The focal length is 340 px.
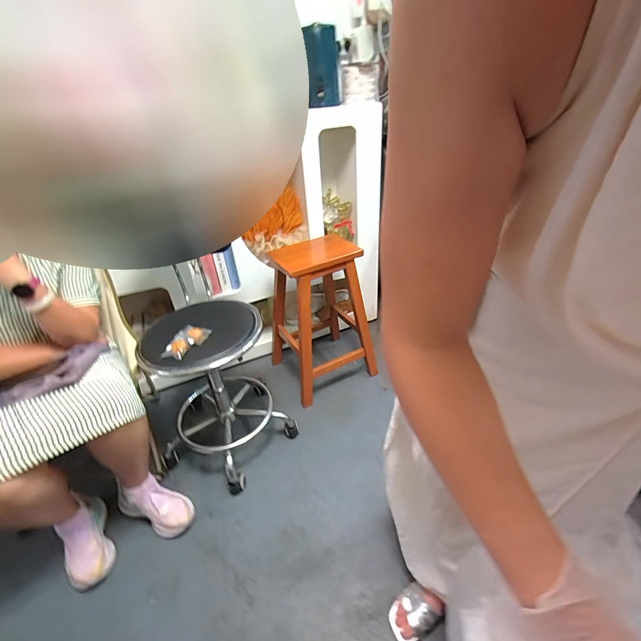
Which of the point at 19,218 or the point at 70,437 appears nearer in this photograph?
the point at 70,437

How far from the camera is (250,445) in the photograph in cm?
130.1

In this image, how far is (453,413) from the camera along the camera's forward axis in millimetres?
246

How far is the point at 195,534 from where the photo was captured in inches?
40.96

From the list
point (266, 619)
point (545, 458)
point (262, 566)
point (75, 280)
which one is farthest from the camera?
point (75, 280)

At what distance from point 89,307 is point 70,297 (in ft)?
0.250

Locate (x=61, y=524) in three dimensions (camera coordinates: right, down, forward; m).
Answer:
(-0.723, 0.571, 0.957)

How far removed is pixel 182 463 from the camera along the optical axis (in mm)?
1280

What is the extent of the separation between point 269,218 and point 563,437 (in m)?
1.389

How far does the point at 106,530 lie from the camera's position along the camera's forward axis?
1088mm

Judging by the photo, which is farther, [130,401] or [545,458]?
[130,401]

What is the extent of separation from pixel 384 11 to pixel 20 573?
2335 mm

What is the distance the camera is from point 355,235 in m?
1.704

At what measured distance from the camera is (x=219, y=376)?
1.428m

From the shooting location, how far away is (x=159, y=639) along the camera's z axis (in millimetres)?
859

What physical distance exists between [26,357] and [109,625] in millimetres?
764

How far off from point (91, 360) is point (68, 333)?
6.39 inches

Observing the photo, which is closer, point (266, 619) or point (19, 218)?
point (266, 619)

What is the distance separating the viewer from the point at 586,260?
171 millimetres

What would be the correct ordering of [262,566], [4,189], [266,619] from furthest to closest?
[4,189]
[262,566]
[266,619]

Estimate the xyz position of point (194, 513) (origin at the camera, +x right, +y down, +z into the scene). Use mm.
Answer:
(-399, 611, 1083)

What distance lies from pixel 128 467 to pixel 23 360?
445 millimetres

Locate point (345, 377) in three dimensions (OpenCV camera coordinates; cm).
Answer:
(11.3, 26.4, 158.3)
